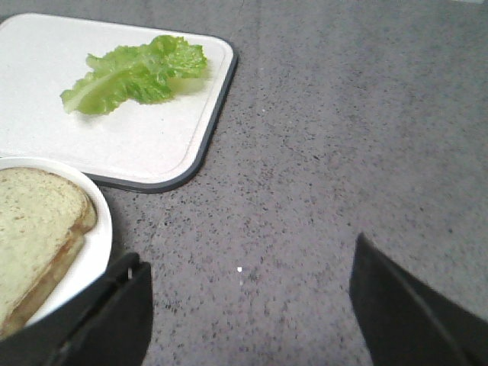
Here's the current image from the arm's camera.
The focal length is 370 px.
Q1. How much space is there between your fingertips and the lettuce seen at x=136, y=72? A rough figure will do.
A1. 33 cm.

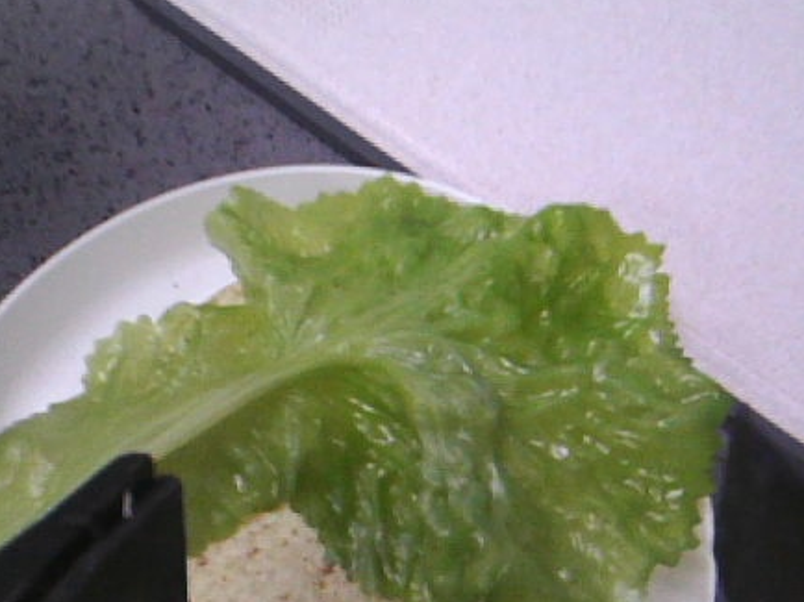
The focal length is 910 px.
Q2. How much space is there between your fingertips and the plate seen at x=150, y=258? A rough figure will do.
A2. 16 cm.

